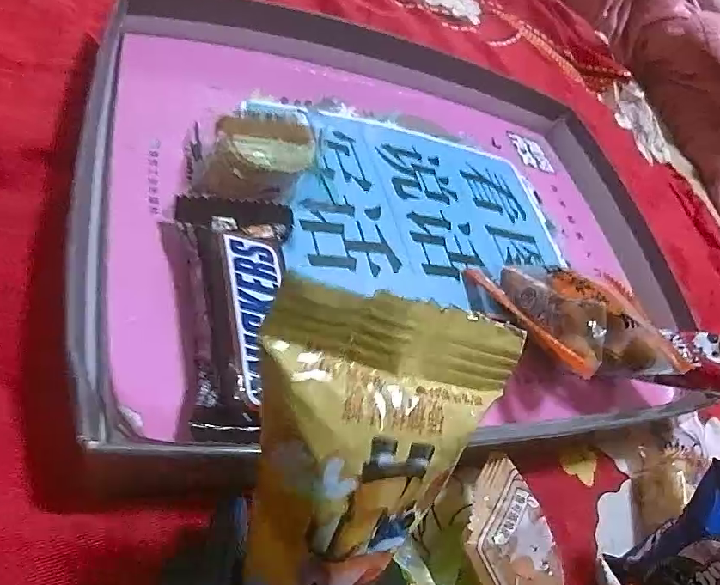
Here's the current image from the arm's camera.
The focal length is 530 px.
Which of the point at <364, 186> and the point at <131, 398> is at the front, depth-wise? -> point at <131, 398>
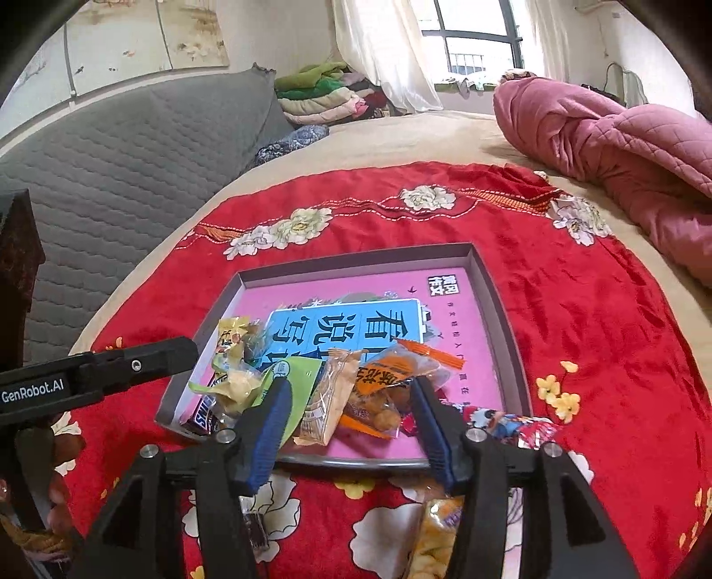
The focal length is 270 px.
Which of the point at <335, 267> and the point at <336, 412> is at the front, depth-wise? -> point at <336, 412>
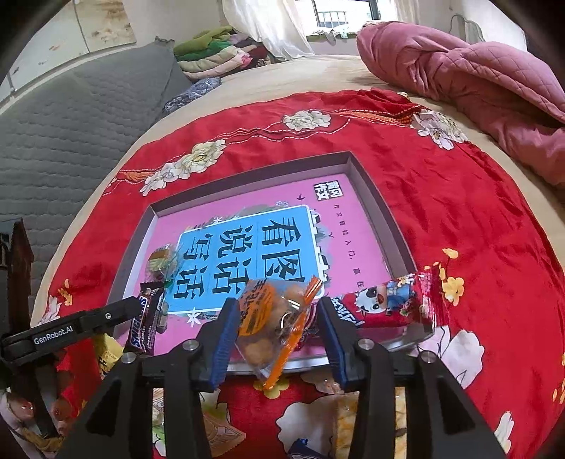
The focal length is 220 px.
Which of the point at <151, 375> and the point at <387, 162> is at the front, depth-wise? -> point at <151, 375>
